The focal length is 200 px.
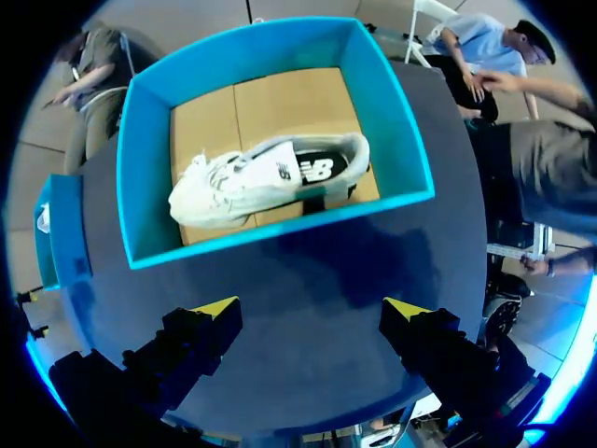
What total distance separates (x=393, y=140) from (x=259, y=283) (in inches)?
11.85

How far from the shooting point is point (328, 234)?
321 millimetres

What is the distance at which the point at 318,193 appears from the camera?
0.219 metres

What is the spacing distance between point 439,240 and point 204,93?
21.97 inches

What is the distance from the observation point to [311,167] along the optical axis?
0.263 metres

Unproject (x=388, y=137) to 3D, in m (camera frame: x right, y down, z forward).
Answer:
(0.107, -0.128, 0.237)

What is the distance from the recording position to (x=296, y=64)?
271 millimetres

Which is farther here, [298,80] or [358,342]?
[358,342]

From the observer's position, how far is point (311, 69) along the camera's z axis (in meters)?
0.291

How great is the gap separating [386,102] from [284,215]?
22.6 centimetres

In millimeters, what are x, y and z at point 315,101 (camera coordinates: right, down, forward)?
(8, -230, 299)

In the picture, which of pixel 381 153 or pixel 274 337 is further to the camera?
pixel 274 337

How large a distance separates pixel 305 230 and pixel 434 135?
34.2 centimetres

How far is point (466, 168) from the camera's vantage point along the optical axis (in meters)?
0.341

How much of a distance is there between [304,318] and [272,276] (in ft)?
0.318

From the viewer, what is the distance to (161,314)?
0.301 metres

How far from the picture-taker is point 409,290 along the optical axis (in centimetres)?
34.3

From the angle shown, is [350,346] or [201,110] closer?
[201,110]

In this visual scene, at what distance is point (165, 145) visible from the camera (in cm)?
26.4

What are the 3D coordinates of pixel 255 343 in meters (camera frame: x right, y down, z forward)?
(-0.109, 0.221, 0.323)

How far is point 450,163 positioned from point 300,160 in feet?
1.085
